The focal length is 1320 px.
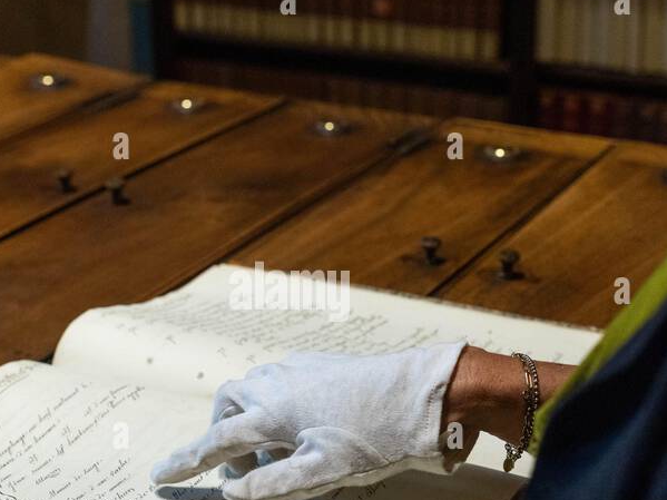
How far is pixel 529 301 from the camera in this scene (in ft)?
4.26

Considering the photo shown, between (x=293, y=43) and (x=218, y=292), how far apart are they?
2.48 m

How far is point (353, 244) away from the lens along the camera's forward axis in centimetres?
146

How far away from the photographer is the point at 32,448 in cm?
97

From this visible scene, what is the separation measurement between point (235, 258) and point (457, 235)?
0.83 ft

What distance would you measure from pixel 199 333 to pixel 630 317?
607 millimetres

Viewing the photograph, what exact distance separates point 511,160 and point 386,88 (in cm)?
190

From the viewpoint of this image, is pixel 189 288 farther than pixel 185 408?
Yes

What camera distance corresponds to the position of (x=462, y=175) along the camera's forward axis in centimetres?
169

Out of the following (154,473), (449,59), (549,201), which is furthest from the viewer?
(449,59)

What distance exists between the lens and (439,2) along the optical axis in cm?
344

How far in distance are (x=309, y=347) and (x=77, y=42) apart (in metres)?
3.02

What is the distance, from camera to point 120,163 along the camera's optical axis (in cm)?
176

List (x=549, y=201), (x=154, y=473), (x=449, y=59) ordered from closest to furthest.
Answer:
(x=154, y=473) → (x=549, y=201) → (x=449, y=59)

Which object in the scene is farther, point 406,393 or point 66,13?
point 66,13

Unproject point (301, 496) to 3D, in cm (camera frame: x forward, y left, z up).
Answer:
(88, 2, -17)

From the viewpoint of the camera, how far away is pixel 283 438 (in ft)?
2.97

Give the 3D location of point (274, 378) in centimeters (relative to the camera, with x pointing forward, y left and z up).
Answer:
(93, 4, -9)

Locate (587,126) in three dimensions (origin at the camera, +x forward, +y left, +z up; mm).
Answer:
(3366, -635, 307)

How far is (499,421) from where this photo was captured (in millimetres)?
946

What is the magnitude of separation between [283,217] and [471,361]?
0.63 metres

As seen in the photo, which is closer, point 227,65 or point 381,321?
point 381,321

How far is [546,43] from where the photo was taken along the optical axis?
132 inches
